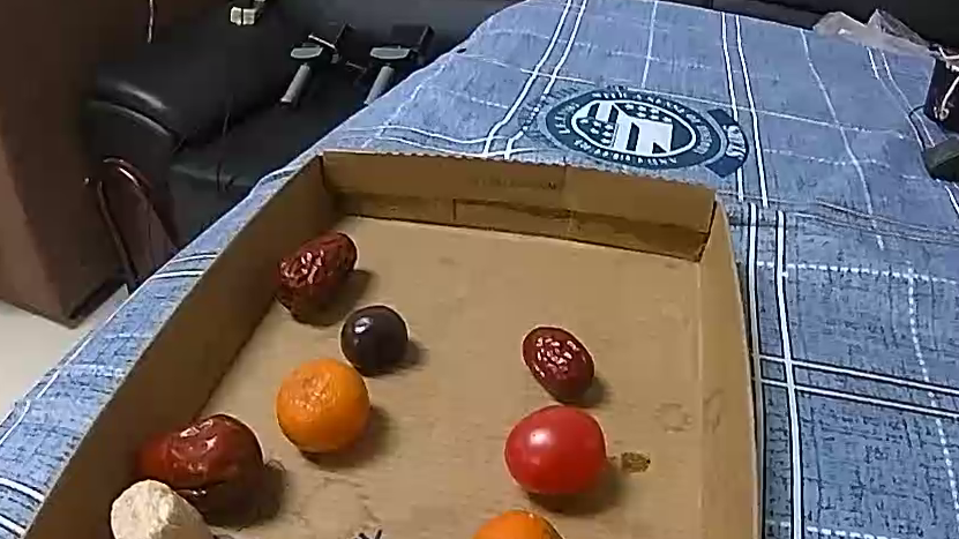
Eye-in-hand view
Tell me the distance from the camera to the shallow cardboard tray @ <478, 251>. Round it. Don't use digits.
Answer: Thirty-four centimetres
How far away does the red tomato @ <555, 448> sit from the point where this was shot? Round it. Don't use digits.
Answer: Twenty-two centimetres
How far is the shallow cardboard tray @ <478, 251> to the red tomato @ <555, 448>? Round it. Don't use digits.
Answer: Fourteen centimetres
